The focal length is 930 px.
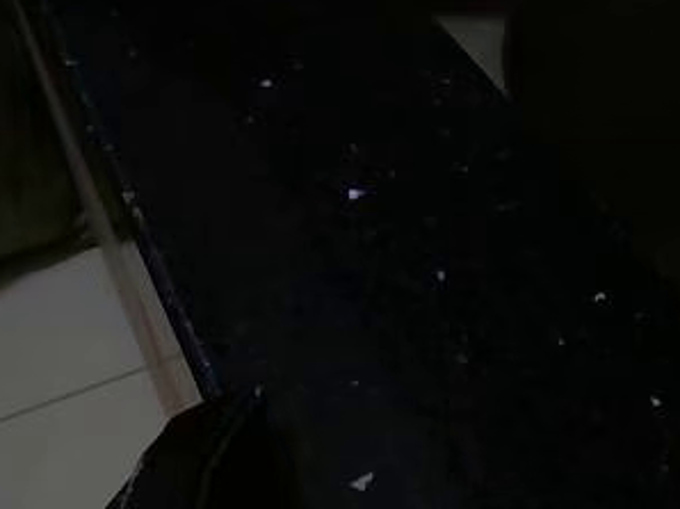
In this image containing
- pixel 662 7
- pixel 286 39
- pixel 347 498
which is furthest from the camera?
pixel 662 7

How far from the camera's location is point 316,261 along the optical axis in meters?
0.124

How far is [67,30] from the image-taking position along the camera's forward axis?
0.173m

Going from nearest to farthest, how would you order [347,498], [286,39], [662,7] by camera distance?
1. [347,498]
2. [286,39]
3. [662,7]

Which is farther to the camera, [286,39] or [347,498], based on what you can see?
[286,39]

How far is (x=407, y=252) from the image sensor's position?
0.124m

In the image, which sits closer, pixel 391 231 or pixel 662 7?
pixel 391 231

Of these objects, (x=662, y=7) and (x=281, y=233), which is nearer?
(x=281, y=233)

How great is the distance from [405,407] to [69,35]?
0.338 feet

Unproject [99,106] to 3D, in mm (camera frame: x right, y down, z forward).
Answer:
(-43, -27, 169)

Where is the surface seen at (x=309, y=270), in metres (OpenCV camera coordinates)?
(-0.004, 0.002, 0.124)

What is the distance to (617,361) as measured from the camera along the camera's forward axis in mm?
112

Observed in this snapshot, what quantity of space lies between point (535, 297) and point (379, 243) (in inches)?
0.88

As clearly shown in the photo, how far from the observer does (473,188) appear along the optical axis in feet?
0.431

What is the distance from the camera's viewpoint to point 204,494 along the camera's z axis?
0.086 m

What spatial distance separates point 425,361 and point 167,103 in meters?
0.069

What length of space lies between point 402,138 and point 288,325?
0.122 ft

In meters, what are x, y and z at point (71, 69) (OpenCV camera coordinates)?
(-0.049, -0.034, 0.174)

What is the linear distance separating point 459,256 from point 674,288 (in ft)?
0.095

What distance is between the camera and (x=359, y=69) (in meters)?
0.149

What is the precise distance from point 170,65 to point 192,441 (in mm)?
82

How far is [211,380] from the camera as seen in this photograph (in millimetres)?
116

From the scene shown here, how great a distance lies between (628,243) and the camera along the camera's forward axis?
0.124 metres
